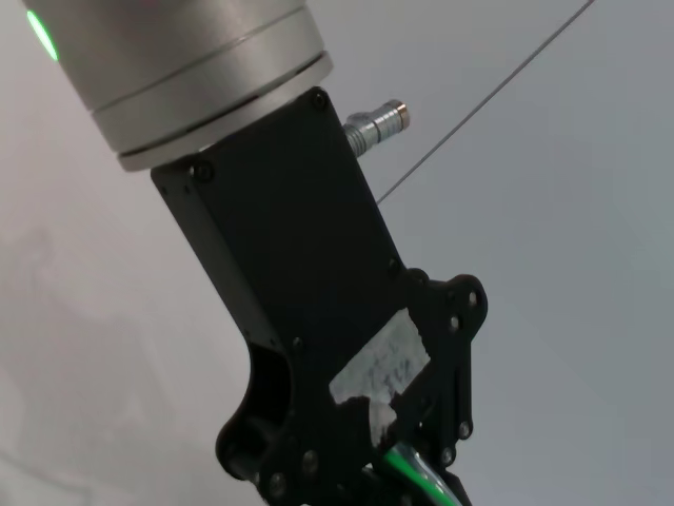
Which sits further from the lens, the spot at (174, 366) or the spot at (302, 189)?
The spot at (174, 366)
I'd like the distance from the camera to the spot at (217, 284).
0.180 metres
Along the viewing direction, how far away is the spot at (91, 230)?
0.371 metres
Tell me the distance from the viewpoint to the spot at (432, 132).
0.556 metres
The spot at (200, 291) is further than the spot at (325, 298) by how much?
0.225 metres
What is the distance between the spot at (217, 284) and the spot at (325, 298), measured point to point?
0.031 metres
